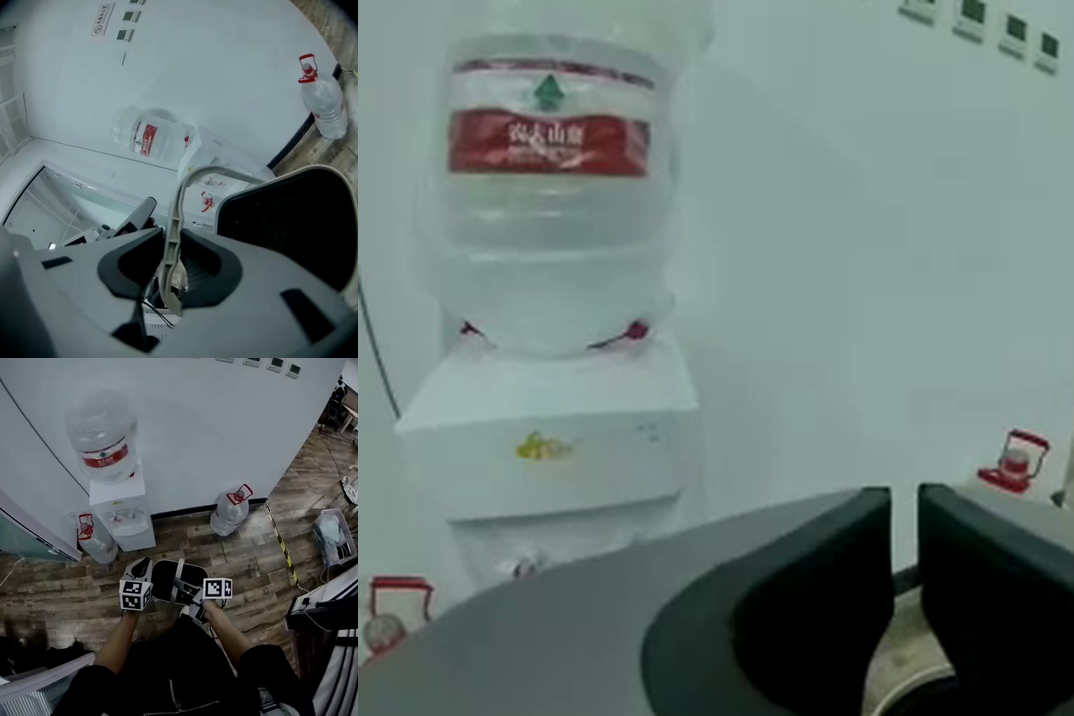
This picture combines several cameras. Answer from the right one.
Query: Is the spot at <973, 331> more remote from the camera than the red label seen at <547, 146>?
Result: Yes.
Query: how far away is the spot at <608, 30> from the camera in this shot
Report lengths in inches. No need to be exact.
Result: 14 inches.
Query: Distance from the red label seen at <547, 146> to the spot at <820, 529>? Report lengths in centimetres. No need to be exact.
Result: 39 centimetres.
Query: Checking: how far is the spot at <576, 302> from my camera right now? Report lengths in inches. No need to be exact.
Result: 18 inches.
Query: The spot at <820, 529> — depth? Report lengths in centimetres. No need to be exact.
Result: 9 centimetres.
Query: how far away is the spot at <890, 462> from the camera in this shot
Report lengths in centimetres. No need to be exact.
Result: 88 centimetres.
